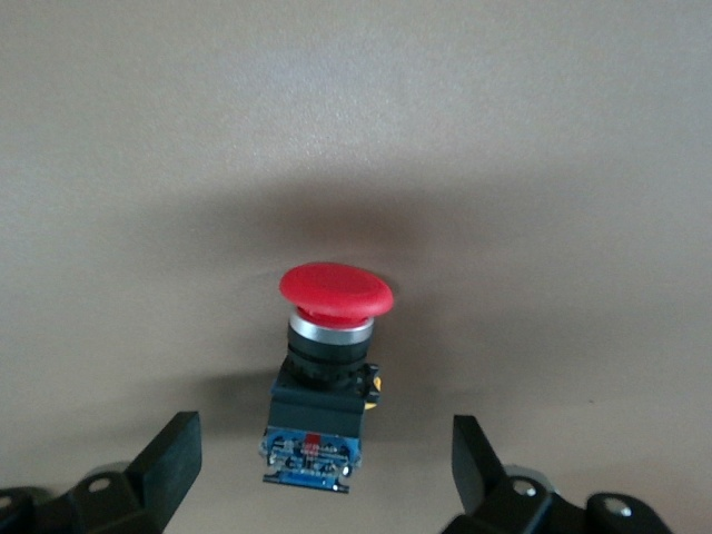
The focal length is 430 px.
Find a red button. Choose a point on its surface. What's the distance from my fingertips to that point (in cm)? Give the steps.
Where the fingertips would meet: at (330, 425), depth ≈ 16.4 cm
Red button: at (335, 295), depth ≈ 14.5 cm
Ahead = object depth - fingertip depth = 14.5 - 16.4 = -1.9 cm
Right of the fingertips ≈ 0.3 cm
Down from the fingertips ≈ -5.1 cm
Straight-line distance = √(ahead² + right² + down²) = √((-1.9)² + 0.3² + (-5.1)²) = 5.5 cm
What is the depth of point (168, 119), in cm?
15.3
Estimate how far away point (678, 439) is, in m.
0.182
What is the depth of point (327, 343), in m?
0.146
